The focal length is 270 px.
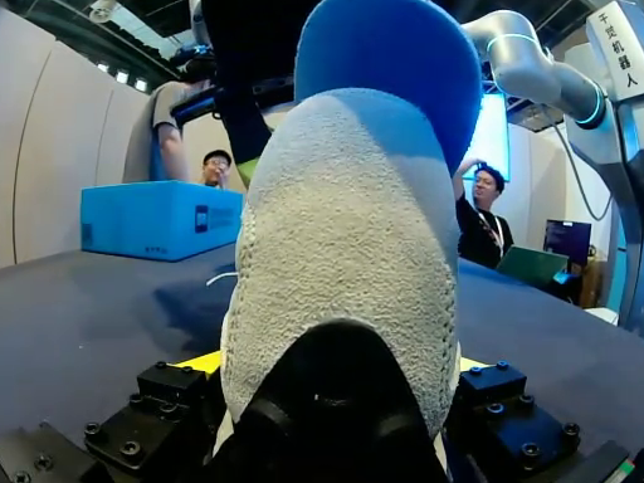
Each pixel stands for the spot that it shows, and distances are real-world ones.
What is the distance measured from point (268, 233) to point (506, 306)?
13.27 inches

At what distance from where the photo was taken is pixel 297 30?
0.379 feet

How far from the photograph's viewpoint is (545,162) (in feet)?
6.277

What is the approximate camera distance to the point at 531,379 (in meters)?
0.121

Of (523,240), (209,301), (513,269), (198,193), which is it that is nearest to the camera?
(209,301)

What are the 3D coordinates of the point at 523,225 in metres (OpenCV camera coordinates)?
(1.900, -0.166, 1.985)

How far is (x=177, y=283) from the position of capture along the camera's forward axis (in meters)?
0.302

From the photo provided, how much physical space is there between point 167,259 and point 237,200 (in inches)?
13.04

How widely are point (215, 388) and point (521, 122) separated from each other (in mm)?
3950

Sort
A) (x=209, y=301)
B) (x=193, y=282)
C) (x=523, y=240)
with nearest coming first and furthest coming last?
1. (x=209, y=301)
2. (x=193, y=282)
3. (x=523, y=240)

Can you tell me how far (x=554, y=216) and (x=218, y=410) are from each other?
3.056 meters

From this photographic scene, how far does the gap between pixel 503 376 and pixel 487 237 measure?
4.848 feet

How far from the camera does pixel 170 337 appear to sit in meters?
0.170

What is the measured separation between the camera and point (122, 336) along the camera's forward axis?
15.2 cm

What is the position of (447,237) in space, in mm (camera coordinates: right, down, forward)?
(30, -1, 60)

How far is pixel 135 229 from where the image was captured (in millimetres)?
411

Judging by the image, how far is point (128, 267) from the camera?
1.143ft

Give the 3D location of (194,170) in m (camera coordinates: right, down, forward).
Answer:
(-1.238, -0.691, 2.305)

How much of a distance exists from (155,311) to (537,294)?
513 mm

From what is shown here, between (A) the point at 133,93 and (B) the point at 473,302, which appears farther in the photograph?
(A) the point at 133,93

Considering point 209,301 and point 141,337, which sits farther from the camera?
point 209,301

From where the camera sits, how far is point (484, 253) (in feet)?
4.154

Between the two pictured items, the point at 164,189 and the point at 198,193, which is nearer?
the point at 164,189
